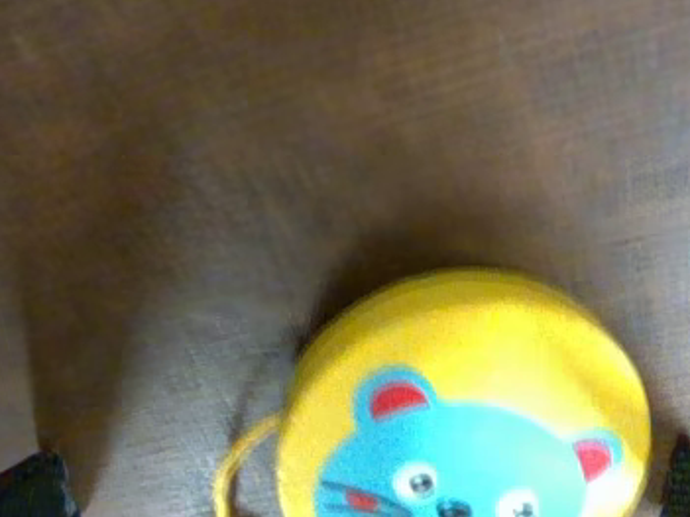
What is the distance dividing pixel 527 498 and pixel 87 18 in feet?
0.267

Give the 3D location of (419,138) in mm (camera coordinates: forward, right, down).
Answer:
(79, 9, -15)

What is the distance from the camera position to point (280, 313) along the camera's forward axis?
90 millimetres

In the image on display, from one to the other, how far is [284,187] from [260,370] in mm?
28

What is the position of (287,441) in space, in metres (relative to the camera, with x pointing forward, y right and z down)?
(0.082, -0.007, 0.023)

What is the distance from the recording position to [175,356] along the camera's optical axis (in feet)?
0.307

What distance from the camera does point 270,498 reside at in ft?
0.339

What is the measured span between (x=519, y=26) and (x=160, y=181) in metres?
0.048

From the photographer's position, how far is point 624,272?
0.085 m

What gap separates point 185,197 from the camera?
0.084 metres

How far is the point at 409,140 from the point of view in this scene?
0.260 ft

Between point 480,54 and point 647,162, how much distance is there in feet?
0.084

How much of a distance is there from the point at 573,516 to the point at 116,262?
2.79 inches

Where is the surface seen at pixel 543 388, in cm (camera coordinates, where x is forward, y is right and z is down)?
(7.7, 2.4, 1.6)

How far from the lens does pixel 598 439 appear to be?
80mm

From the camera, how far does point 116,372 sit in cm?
9.5

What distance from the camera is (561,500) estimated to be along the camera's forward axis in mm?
84

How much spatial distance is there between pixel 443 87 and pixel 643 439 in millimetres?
53
